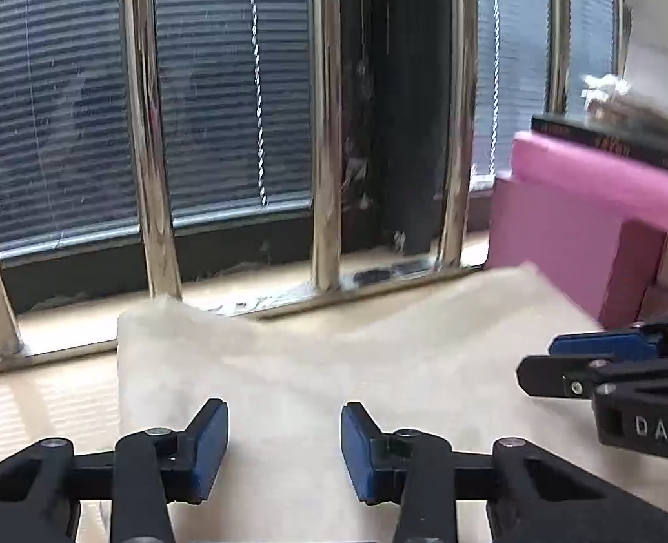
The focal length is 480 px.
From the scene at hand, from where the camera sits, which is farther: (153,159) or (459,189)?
(459,189)

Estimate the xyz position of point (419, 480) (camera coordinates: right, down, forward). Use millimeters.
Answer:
(16, 37, 80)

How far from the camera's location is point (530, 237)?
398mm

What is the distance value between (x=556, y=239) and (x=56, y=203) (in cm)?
41.4

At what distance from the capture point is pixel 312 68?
1.080ft

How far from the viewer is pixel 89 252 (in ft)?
1.242

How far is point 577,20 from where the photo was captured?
1.445ft

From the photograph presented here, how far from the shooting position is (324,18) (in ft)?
1.022

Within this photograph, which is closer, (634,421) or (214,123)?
(634,421)

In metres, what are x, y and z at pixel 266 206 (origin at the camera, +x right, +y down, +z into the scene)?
(-0.064, -0.063, 0.456)

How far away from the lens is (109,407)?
0.271 m

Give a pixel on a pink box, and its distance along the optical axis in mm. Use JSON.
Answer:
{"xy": [595, 230], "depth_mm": 333}

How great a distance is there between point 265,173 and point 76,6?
23.1 centimetres

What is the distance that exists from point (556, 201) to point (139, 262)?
361 millimetres

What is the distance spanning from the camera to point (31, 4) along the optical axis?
267 millimetres

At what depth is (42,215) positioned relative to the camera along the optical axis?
34.4 centimetres

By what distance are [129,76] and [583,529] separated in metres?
0.323

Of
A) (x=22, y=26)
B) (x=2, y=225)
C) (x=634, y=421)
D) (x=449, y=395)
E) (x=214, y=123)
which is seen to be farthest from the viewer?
(x=214, y=123)

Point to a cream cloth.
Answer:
[337,359]
